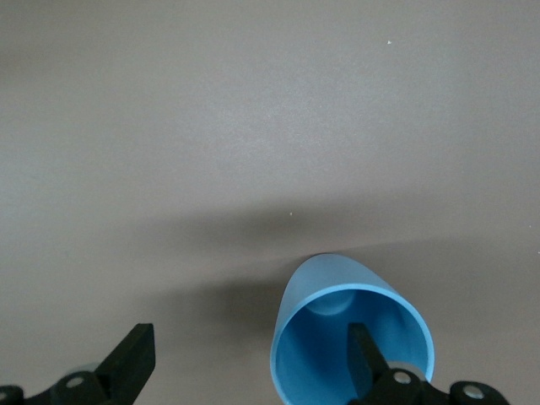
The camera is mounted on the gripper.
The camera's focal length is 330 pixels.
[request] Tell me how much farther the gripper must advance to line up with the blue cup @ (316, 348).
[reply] 6.7 cm
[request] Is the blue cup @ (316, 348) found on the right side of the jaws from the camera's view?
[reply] yes
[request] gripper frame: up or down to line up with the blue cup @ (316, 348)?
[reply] down
